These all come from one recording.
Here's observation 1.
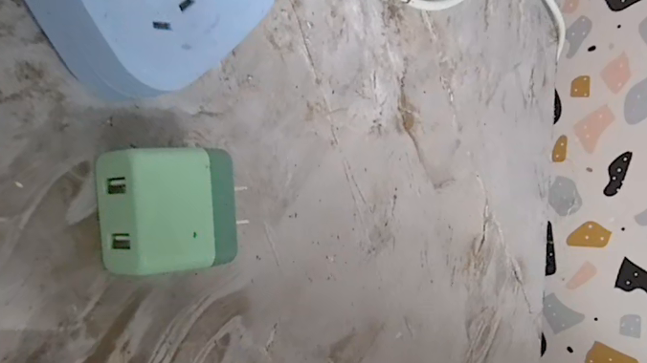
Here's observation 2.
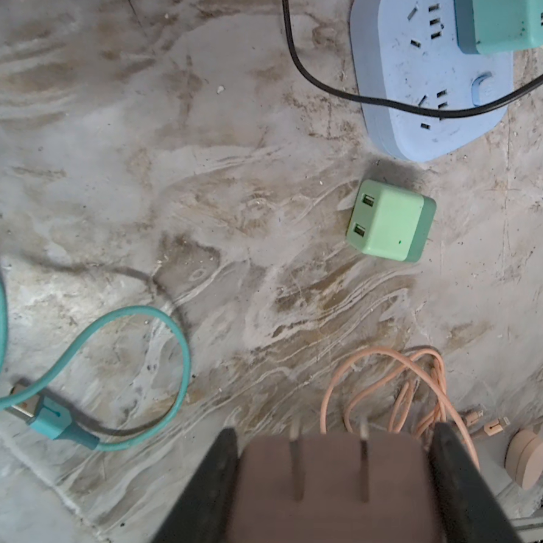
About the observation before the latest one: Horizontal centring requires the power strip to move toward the right.
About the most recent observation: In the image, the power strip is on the right.
